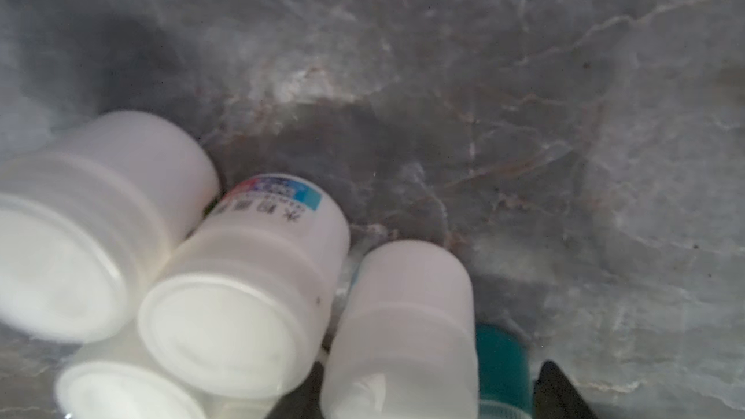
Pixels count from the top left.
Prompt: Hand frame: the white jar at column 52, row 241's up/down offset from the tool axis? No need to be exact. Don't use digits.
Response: Up by two inches

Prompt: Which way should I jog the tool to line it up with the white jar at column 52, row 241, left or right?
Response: Left

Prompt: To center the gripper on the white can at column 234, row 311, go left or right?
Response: Left

